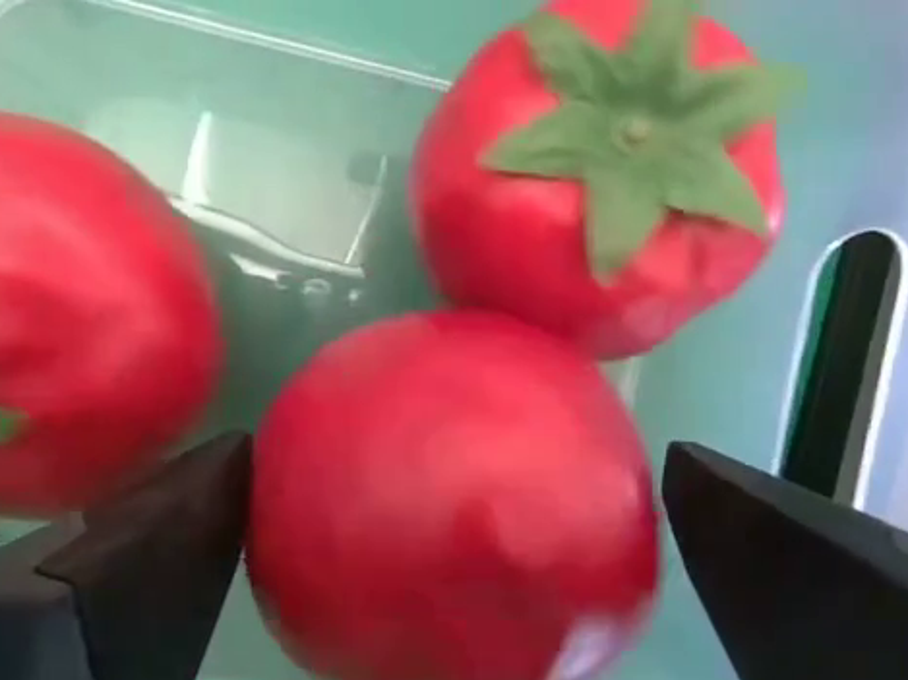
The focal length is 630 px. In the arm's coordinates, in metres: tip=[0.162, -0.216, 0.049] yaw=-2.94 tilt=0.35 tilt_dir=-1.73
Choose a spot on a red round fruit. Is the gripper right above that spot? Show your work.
Red round fruit: at (601, 190)
Where the gripper would land: (465, 459)
Error right in the picture ≈ 0.017 m
Error up in the picture ≈ 0.044 m
Picture right, in the arm's axes = (cos(yaw), sin(yaw)) = (cos(-2.94), sin(-2.94)) = (-0.980, -0.200)
Picture up, in the arm's axes = (-sin(yaw), cos(yaw)) = (0.200, -0.980)
Move = error right × picture right + error up × picture up = 0.017 × (-0.980, -0.200) + 0.044 × (0.200, -0.980) = (-0.008, -0.047) m
Goal = tip + move = (0.162, -0.216) + (-0.008, -0.047) = (0.154, -0.263) m
Distance to move = √((-0.008)² + (-0.047)²) = 0.048 m
Lined up (within 0.02 m)? 0.048 ≥ 0.02, so no
